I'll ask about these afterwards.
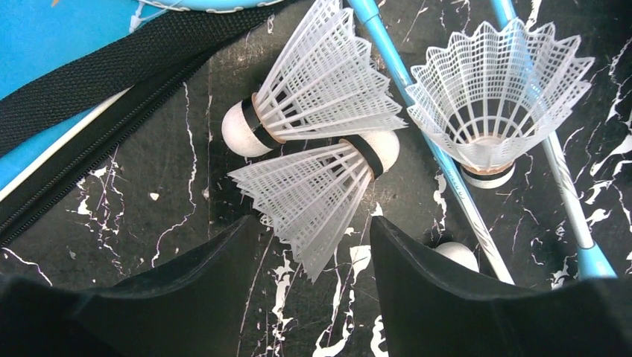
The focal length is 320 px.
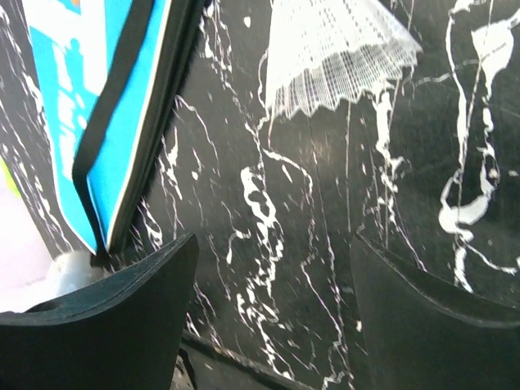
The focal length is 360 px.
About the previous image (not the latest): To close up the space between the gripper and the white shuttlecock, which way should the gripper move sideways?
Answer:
Right
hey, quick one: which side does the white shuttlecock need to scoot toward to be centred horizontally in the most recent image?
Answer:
Left
